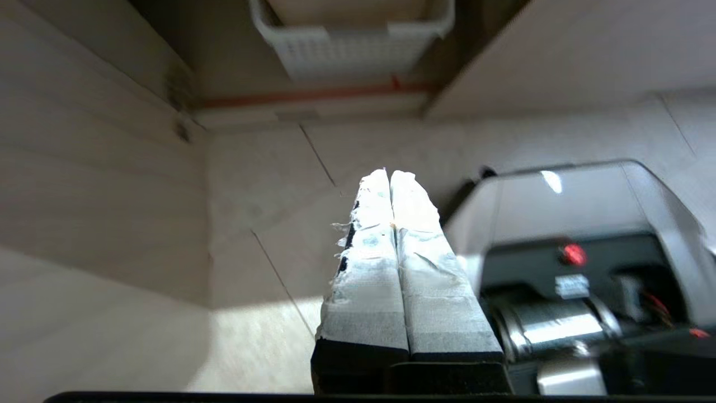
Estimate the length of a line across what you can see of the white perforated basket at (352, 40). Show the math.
Real span ≈ 22.8 cm
Edge pixels: (265, 40), (433, 40)
Apparent span = 433 − 265 = 168 px
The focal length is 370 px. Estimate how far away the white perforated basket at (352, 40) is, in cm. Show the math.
Distance from the camera = focal length × real span ÷ apparent span = 370 × 22.8 ÷ 168 = 50.2 cm
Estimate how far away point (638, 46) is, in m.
0.431
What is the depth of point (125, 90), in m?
0.385
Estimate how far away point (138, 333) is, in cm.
40.0
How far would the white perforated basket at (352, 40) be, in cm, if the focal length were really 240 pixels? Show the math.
Distance from the camera = focal length × real span ÷ apparent span = 240 × 22.8 ÷ 168 = 32.6 cm
